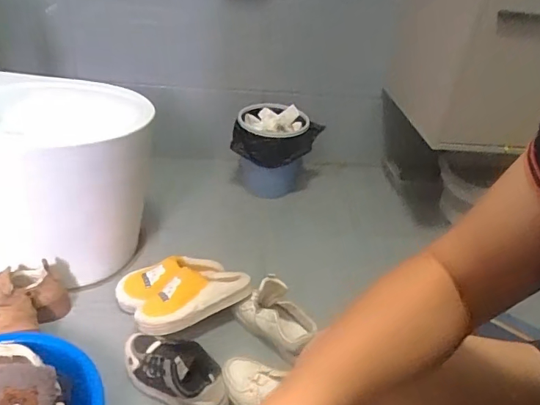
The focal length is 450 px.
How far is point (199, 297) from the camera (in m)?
0.940
